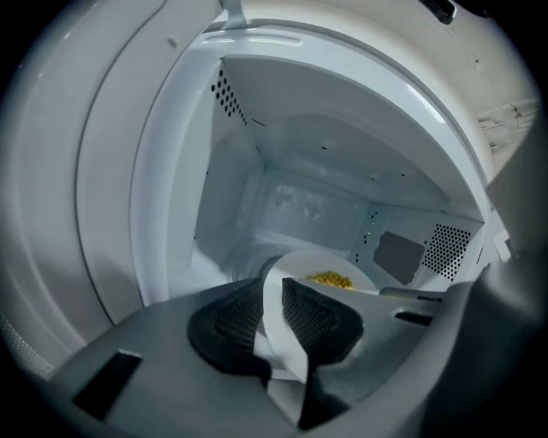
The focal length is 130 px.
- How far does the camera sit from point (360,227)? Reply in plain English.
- About 30.4 cm.
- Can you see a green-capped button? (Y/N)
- N.
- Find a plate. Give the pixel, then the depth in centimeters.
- (291,264), 13.2 cm
